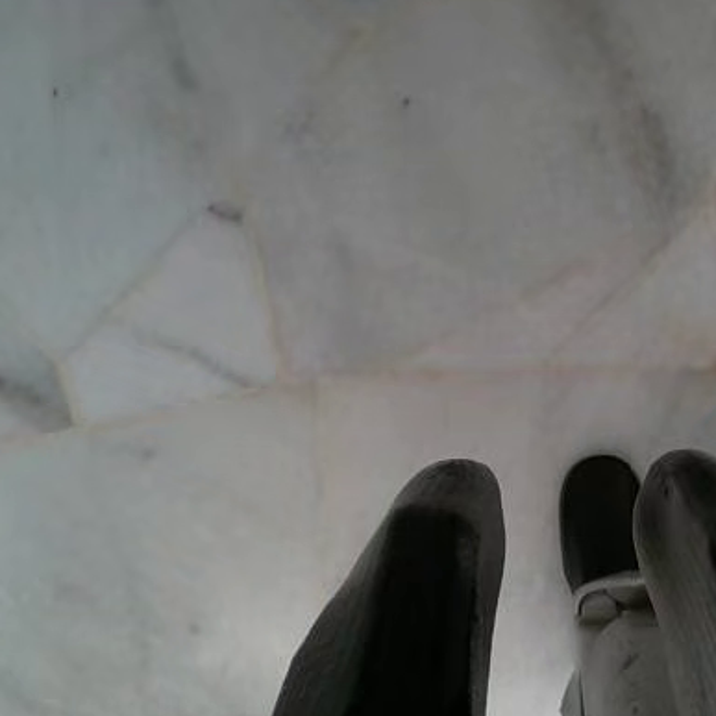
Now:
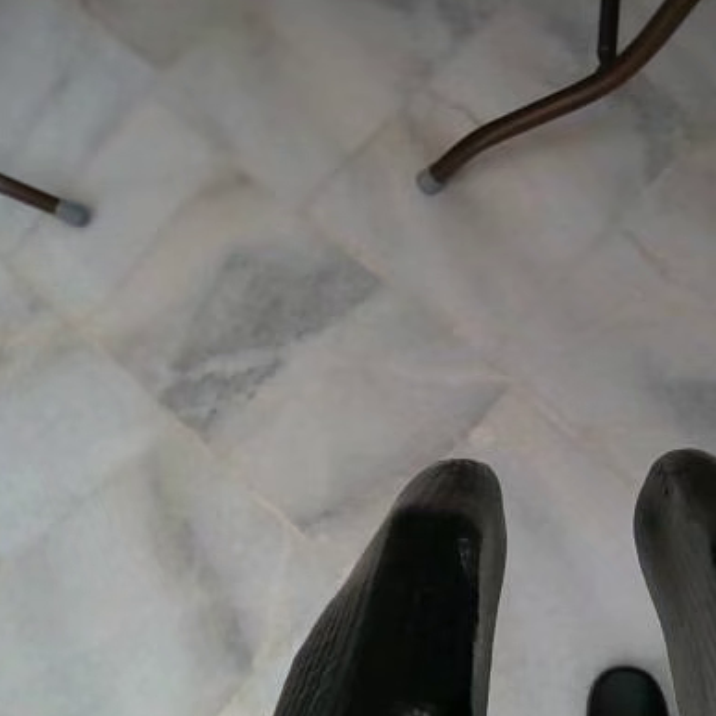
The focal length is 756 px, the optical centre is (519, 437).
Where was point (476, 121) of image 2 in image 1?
out of view
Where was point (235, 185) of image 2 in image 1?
out of view
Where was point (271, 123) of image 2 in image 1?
out of view
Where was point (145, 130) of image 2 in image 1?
out of view
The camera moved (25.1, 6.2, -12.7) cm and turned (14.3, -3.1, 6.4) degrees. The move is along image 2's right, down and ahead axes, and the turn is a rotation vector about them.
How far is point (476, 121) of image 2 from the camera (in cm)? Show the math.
Same point in image 1: out of view, so can't triangulate
Depth by eye ≈ 85.9 cm
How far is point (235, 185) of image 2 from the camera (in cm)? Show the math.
Same point in image 1: out of view, so can't triangulate
Depth by eye ≈ 87.7 cm
